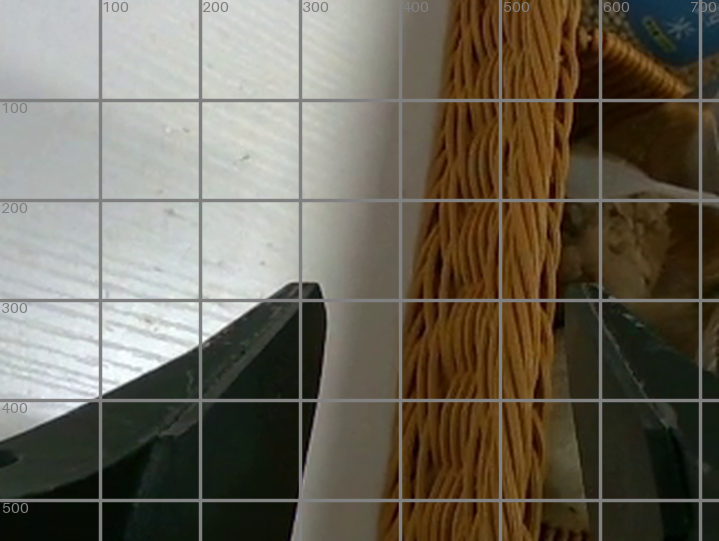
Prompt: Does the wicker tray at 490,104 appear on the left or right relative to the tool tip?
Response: Right, that's it.

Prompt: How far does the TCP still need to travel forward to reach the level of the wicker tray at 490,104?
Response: About 11.2 cm.

